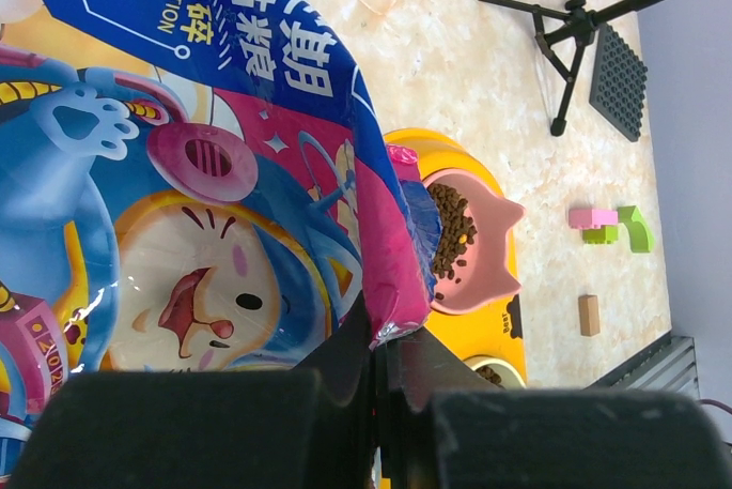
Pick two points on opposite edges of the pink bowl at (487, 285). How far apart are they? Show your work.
Real size ≈ 12.1 cm
Opposite edges: (473, 174), (480, 306)
Size in pixels = √((480 - 473)² + (306 - 174)²) = 132 px
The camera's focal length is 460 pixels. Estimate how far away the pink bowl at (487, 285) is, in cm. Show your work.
Distance from the camera = focal length × real size / size in pixels = 460 × 12.1 / 132 = 42.2 cm
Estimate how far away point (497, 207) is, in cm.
43.9
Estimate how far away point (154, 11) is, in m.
0.159
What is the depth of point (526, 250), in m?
0.538
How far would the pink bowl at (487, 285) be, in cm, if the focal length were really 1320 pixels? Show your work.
Distance from the camera = focal length × real size / size in pixels = 1320 × 12.1 / 132 = 121.0 cm
